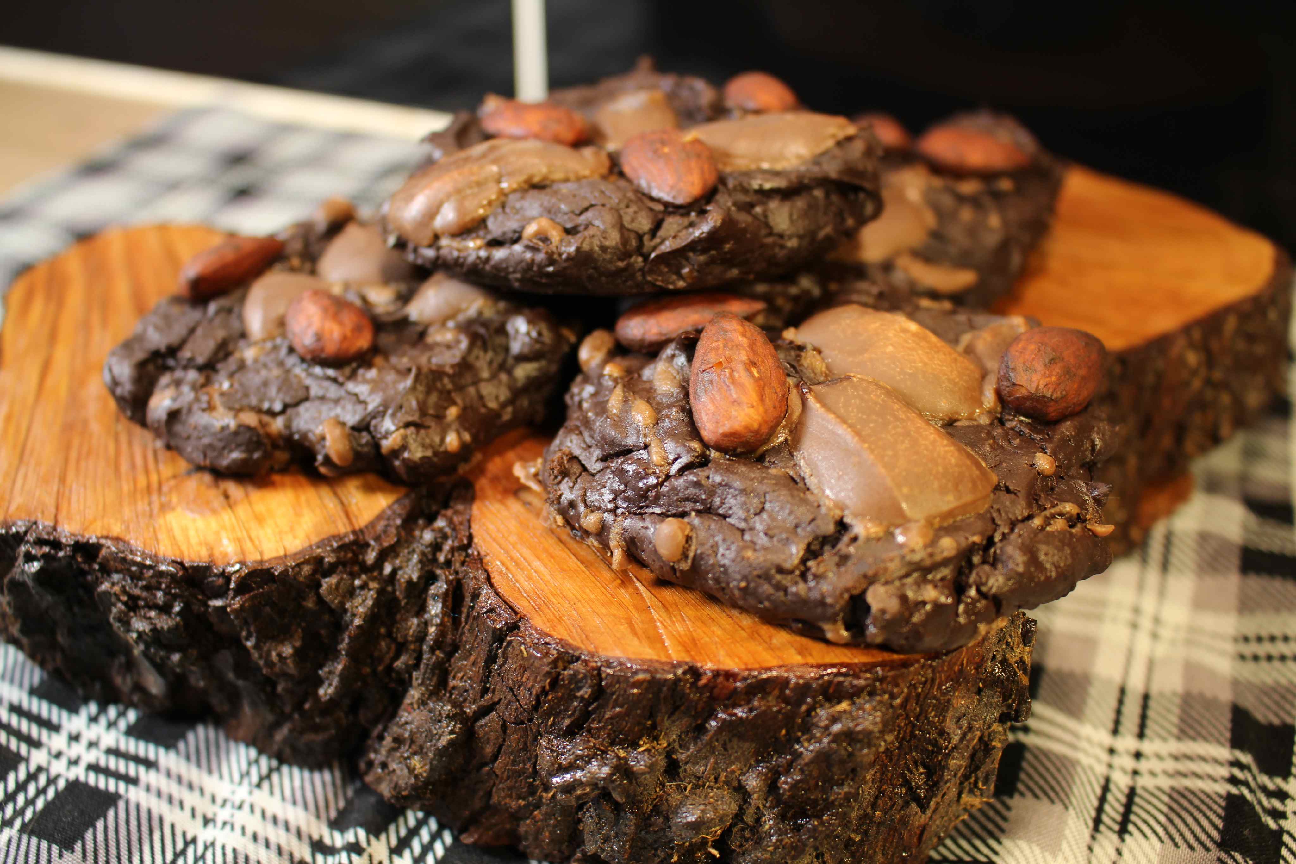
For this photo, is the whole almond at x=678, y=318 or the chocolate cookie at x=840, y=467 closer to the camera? The chocolate cookie.
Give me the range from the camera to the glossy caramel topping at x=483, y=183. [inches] About 9.2 inches.
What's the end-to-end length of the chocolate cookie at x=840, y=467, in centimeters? About 8.1 centimeters.
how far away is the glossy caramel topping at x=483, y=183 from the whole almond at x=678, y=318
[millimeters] About 39 millimeters.
